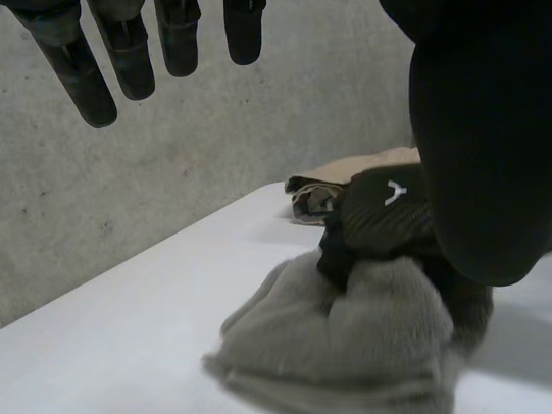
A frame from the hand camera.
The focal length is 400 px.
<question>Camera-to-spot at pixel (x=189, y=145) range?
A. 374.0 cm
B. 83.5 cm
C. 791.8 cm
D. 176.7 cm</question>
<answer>B</answer>
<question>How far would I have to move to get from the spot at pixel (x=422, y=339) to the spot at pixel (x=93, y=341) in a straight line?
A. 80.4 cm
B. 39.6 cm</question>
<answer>B</answer>
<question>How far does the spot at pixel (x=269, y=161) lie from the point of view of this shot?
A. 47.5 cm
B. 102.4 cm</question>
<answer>B</answer>
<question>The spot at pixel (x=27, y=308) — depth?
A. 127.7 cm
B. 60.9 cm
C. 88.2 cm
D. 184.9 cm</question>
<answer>B</answer>
